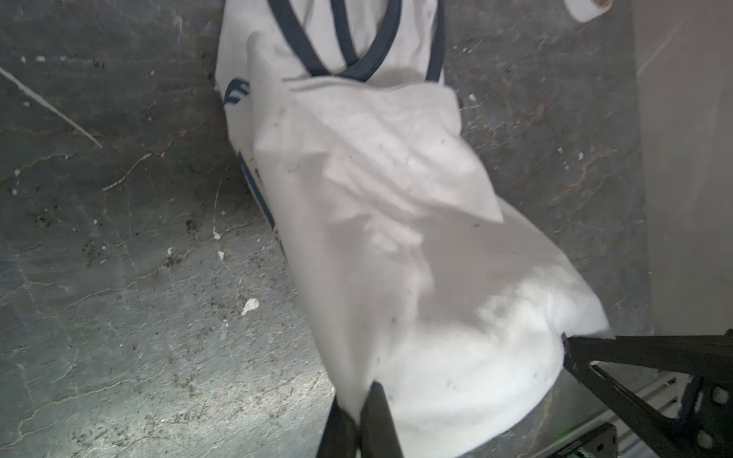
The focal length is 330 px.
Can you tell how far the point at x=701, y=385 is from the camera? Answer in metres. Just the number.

0.161

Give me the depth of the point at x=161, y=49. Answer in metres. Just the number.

0.204

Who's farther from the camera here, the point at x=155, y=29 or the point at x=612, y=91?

point at x=612, y=91

